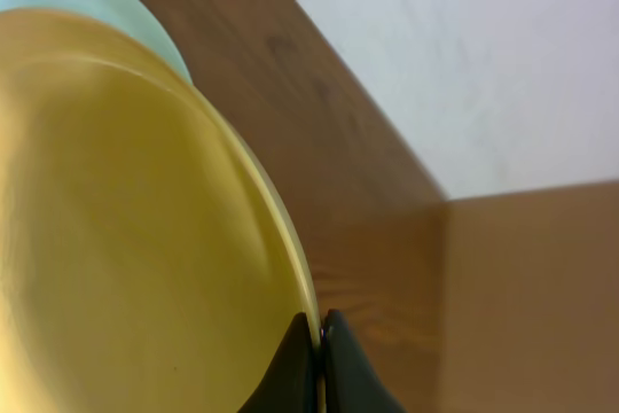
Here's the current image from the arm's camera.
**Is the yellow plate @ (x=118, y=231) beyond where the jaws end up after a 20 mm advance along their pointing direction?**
Yes

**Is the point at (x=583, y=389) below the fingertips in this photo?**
Yes.

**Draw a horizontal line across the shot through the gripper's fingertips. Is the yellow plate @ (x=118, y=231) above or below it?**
The yellow plate @ (x=118, y=231) appears above the gripper's fingertips in the shot.

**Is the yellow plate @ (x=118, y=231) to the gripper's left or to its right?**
Left, as far as I can tell.

